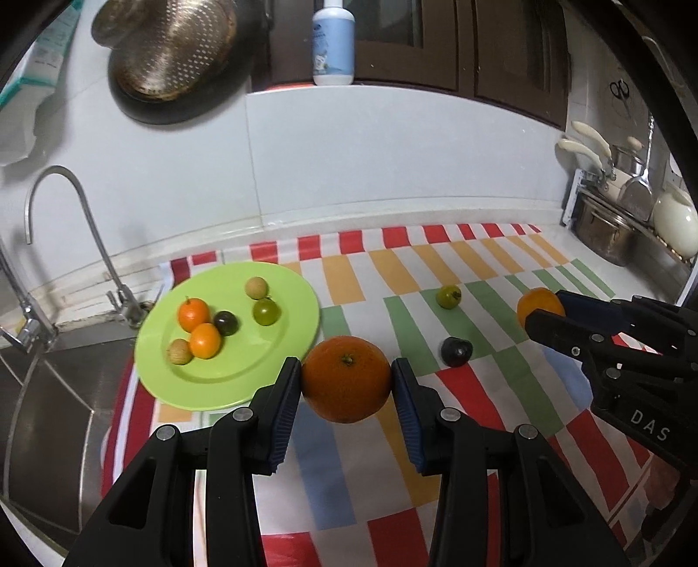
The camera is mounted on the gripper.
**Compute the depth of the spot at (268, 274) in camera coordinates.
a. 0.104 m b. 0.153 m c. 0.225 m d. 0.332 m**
d. 0.332 m

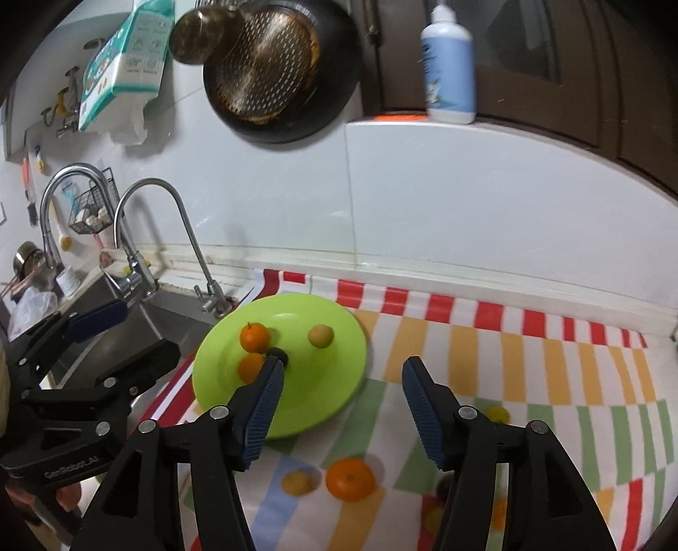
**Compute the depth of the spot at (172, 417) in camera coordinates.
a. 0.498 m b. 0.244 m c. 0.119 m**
b. 0.244 m

